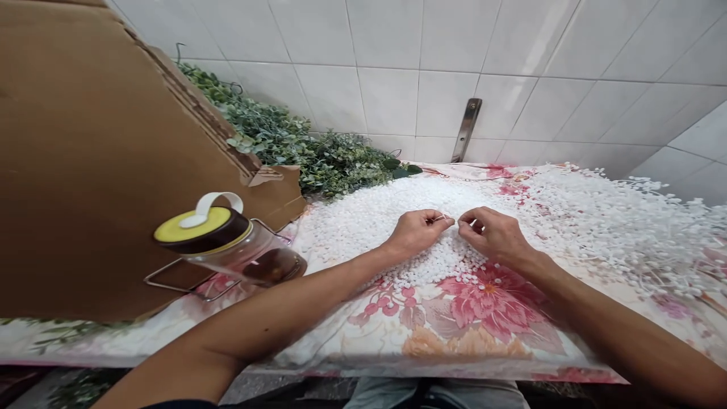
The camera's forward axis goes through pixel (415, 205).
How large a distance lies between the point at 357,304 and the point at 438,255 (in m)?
0.159

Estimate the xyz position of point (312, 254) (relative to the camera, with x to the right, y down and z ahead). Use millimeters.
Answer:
(-193, 123, 343)

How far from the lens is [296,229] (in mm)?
393

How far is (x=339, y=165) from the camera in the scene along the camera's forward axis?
1.671 feet

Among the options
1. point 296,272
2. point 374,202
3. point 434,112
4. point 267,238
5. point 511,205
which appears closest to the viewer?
point 267,238

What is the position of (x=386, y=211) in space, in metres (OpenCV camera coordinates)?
(-0.064, 0.020, 0.398)

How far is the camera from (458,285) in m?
0.304

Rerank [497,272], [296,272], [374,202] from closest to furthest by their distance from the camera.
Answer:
[296,272], [497,272], [374,202]

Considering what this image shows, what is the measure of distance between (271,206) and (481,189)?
1.647 feet

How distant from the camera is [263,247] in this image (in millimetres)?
238

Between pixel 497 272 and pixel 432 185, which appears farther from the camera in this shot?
pixel 432 185

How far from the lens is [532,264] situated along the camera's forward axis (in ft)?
0.841

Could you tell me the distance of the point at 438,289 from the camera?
0.973 ft

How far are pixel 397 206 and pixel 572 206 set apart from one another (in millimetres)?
377

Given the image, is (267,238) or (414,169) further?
(414,169)

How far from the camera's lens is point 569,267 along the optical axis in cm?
34.5

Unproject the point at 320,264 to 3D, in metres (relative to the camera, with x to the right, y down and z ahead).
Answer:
(-0.171, 0.142, 0.329)

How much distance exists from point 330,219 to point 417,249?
22.9 centimetres

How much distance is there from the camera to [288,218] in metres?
0.396

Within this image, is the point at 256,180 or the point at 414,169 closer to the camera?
the point at 256,180

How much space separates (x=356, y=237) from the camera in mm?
362

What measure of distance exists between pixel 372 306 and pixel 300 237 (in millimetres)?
227

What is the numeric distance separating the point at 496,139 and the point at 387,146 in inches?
13.93
